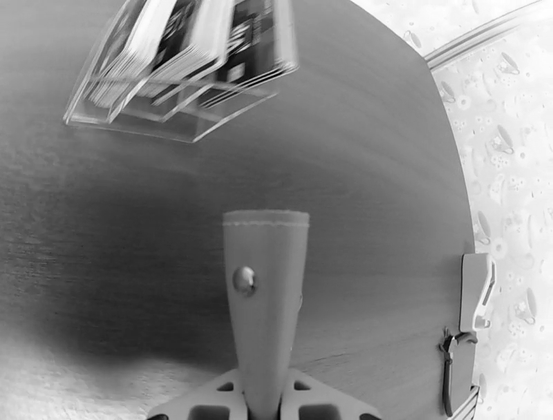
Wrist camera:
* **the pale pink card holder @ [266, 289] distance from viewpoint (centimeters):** 6.7
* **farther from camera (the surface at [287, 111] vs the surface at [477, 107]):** surface at [477, 107]
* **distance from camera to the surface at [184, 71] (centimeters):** 12.9
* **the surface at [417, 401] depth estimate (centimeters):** 26.3
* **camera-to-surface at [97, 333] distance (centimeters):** 13.1
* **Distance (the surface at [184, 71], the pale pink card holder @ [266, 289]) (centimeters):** 12.2
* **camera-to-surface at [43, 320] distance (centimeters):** 11.5
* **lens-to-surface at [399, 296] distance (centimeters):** 26.5
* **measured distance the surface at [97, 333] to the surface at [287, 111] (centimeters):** 21.4
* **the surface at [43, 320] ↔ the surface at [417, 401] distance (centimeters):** 36.7
